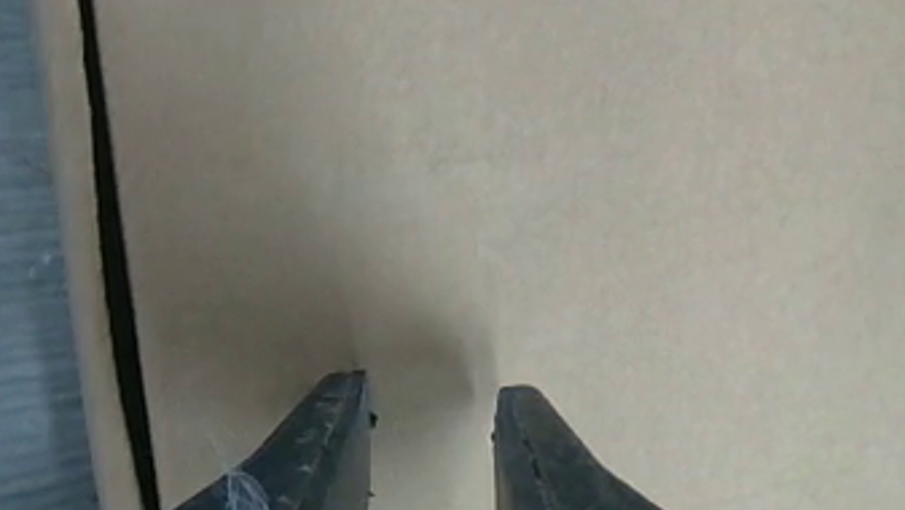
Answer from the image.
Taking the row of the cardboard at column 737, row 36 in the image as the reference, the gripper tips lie below it.
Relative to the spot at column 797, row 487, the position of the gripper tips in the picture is higher.
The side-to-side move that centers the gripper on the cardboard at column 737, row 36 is 4.7 centimeters to the right.
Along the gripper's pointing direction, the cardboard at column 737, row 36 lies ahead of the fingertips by 4.5 centimeters.
